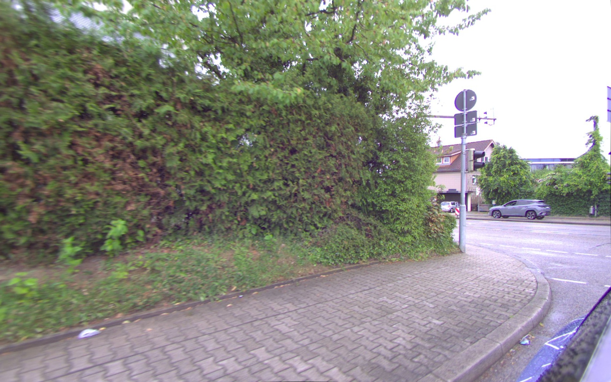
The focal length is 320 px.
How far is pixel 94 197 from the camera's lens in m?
3.48

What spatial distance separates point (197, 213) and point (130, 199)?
971 mm

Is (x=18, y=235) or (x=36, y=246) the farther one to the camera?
(x=36, y=246)

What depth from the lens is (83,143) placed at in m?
3.32

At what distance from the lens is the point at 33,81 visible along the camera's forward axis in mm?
3177

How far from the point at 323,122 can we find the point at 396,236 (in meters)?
3.05

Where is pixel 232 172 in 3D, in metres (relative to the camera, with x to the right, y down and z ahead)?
(-1.01, -0.20, 4.60)

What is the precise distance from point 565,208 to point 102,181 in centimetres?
3842

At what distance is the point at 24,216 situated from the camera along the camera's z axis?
3143 millimetres

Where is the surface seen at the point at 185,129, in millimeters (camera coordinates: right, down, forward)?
(-1530, -734, 4174)

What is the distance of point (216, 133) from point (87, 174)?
1.61 metres

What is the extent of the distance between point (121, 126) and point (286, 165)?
2.30m

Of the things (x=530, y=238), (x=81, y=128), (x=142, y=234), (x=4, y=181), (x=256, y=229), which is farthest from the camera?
(x=530, y=238)

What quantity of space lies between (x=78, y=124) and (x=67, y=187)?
66 centimetres

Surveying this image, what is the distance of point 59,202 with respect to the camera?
3.32 meters

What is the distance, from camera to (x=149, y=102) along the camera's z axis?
3901 mm

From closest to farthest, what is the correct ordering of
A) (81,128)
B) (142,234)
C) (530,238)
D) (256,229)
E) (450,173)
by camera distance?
(81,128)
(142,234)
(256,229)
(530,238)
(450,173)

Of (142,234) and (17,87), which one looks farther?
(142,234)

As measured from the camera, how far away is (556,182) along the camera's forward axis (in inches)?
1204

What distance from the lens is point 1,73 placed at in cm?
305

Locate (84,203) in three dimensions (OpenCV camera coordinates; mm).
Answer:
(-2363, 175, 3445)

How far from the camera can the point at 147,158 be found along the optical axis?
384 centimetres

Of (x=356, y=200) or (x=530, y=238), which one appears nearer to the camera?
(x=356, y=200)
